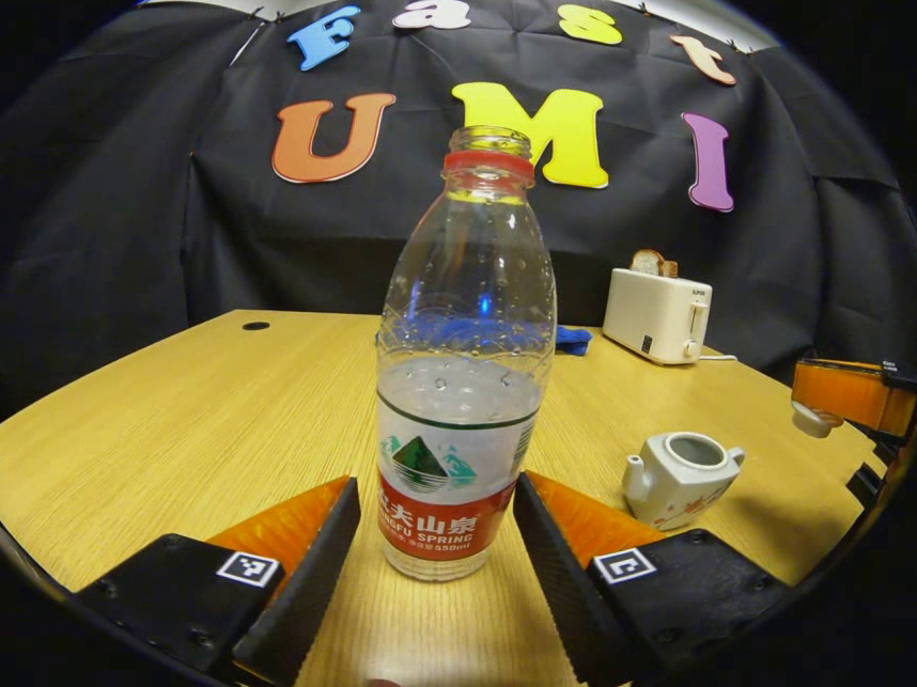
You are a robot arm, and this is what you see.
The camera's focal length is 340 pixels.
Width of the bottle seen at (469,311) greater than 9 centimeters? (yes/no)
no
